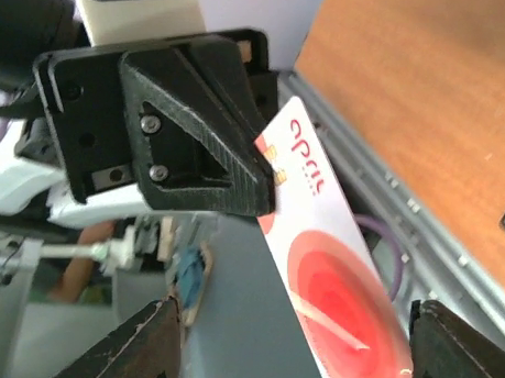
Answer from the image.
Does reaching the card located at x=357, y=340 mean moving the hand left or right?
A) right B) left
Answer: A
How far forward is the card located at x=357, y=340, measured from the fingertips along where the gripper points?
Answer: 1.2 centimeters.
